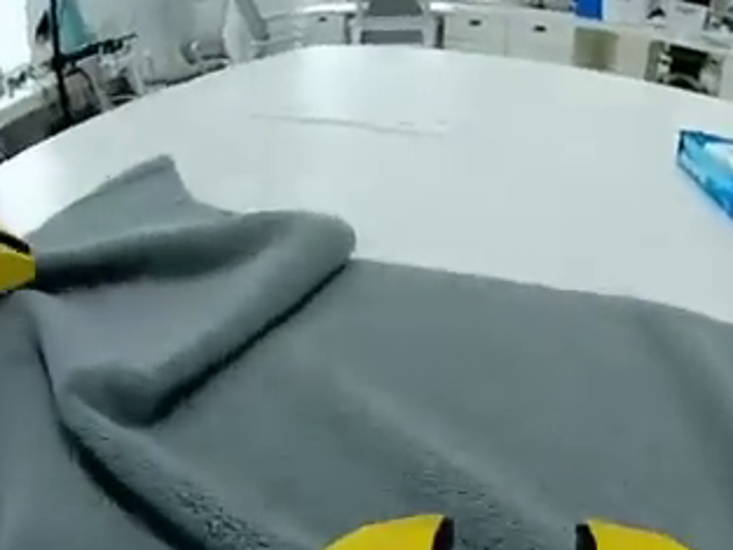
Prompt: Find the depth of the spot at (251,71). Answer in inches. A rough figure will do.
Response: 40in

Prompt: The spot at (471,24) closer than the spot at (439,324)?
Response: no

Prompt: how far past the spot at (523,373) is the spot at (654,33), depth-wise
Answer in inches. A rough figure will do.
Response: 82in

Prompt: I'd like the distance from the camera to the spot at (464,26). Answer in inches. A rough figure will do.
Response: 100in

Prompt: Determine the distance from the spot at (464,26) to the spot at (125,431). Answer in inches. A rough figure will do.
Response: 112in

